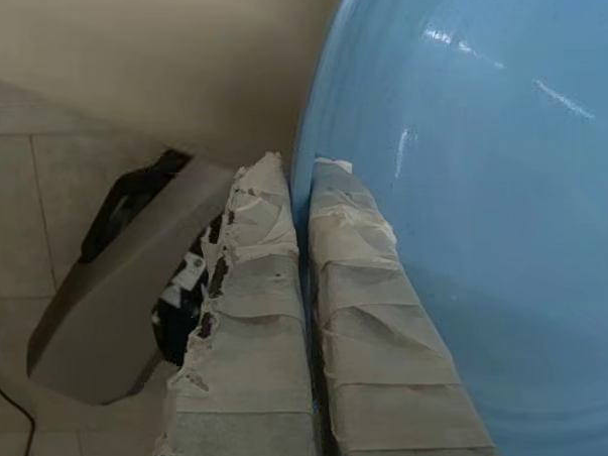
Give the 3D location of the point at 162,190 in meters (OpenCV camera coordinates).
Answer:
(-0.196, -0.053, 0.892)

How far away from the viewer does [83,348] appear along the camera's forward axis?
38.62 inches

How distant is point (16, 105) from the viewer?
1047 millimetres

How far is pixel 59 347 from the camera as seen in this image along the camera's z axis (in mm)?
974

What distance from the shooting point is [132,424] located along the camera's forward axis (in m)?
1.370

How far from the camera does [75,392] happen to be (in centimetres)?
101.9

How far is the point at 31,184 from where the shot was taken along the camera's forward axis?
111.1 cm

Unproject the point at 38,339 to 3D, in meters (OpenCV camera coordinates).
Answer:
(-0.418, 0.175, 0.994)

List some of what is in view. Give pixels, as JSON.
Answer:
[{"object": "plate", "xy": [603, 152]}]

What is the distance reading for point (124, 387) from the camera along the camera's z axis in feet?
3.366

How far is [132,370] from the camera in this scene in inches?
39.81
